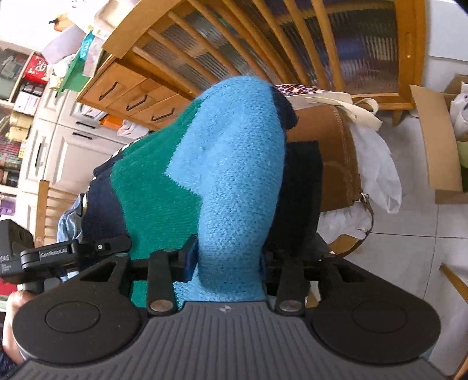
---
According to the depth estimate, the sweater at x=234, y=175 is one hundred eleven millimetres from the camera.
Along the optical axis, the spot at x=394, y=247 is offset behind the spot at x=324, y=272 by five hundred thirty-nine millimetres.
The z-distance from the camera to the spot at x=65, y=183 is nine hundred eighty-one millimetres.
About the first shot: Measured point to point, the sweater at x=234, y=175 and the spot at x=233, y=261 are forty-three millimetres apart.
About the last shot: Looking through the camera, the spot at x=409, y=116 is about six hundred twenty-eight millimetres away.
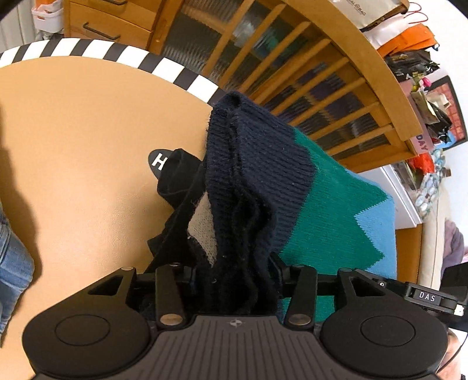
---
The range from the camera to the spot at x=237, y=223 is one hundred eight millimetres.
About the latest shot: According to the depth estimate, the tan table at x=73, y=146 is one hundred thirty-four millimetres from the camera.
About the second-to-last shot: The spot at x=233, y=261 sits ninety-nine millimetres from the camera.
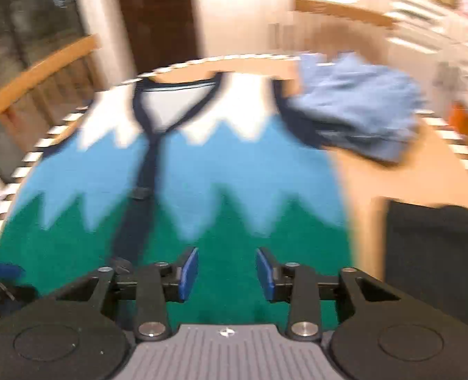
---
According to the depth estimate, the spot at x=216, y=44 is one thousand two hundred eight millimetres from the camera.
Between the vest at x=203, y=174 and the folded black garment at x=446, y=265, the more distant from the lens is the vest.
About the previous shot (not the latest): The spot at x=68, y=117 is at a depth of one hundred thirty-three millimetres.
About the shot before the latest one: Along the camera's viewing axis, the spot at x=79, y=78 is one hundred thirty-eight millimetres out.
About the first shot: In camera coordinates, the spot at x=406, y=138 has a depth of six hundred thirty-five millimetres.
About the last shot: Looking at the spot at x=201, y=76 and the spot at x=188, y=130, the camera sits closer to the spot at x=188, y=130.
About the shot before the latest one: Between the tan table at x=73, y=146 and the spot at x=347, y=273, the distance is one hundred ninety-seven millimetres.
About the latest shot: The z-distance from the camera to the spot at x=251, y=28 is one thousand seventy-three millimetres.
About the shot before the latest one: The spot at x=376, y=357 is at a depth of thirty-nine millimetres.
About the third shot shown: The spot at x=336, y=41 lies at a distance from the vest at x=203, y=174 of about one thousand ten millimetres.
